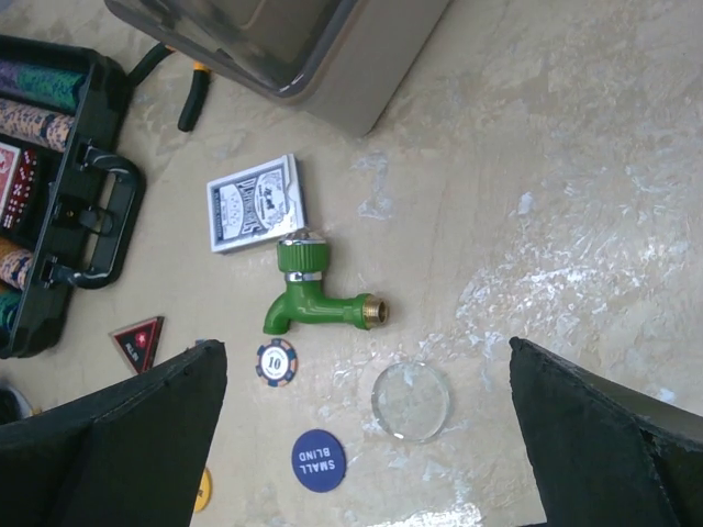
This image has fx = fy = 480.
**Based on this photo, what's the distance between pixel (x=348, y=246) and pixel (x=291, y=400)? (Unit: cm) Number only.**
13.5

**How far is pixel (x=391, y=107) from where the picture was taken? (Unit: cm) Number only.**
38.1

**More than 20 cm between the camera and pixel (x=294, y=209)? Return a boolean.**
True

**Depth of pixel (x=41, y=327) from the viewer? (Unit: cm) Number only.**
50.1

